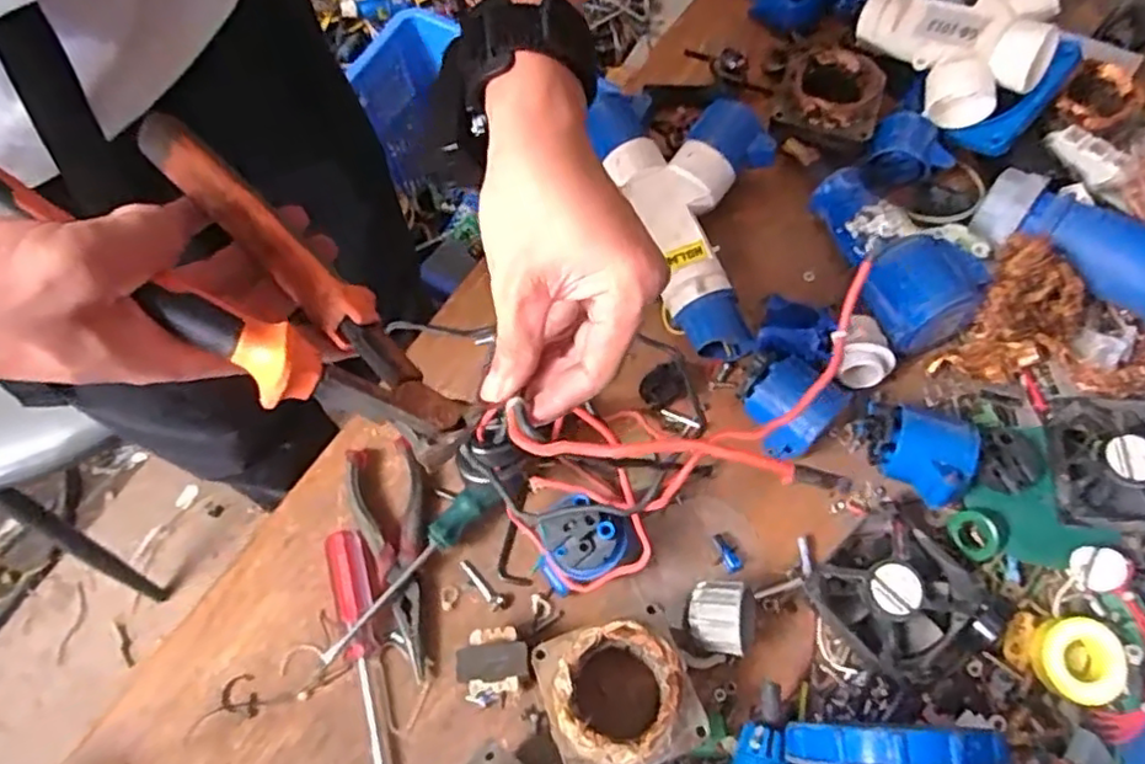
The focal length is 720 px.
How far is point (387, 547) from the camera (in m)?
0.46
